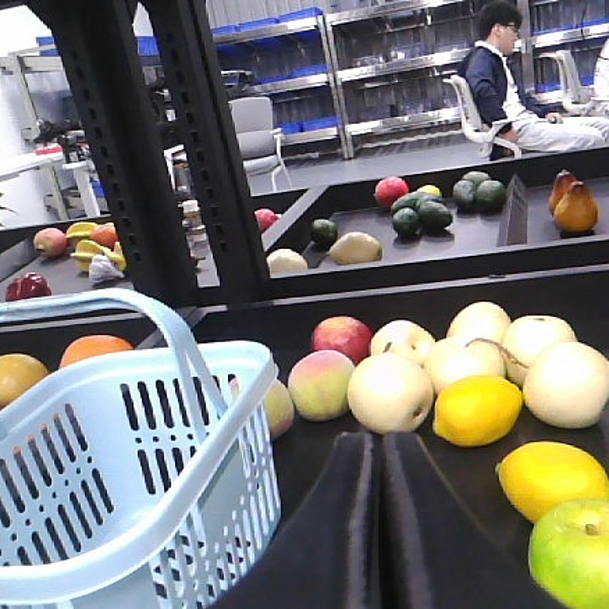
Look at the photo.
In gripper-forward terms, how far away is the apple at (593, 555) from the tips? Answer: Approx. 8.8 in
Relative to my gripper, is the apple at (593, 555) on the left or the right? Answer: Right
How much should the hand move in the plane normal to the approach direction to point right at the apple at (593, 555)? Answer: Right: 5.1 in, down: 8.1 in
